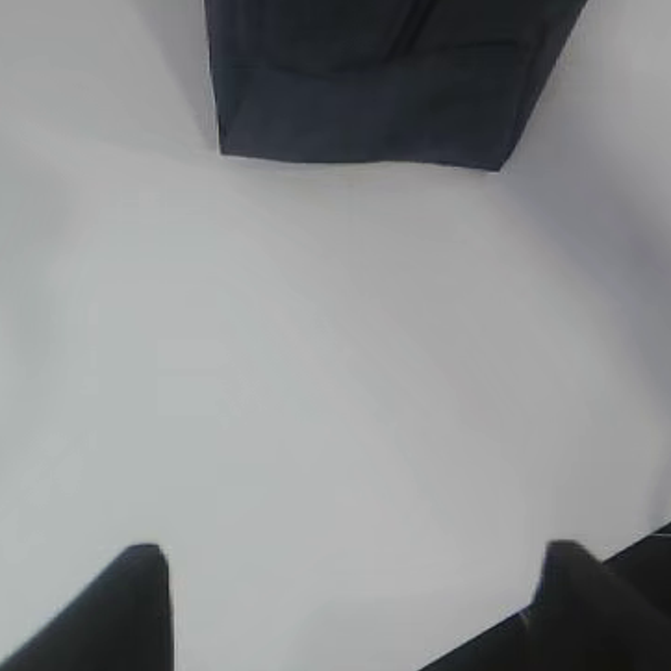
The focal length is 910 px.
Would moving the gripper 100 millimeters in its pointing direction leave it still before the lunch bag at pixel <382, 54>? yes
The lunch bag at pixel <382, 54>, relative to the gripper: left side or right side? right
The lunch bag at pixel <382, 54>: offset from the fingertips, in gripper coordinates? right by 12 millimeters; up by 61 millimeters; forward by 215 millimeters
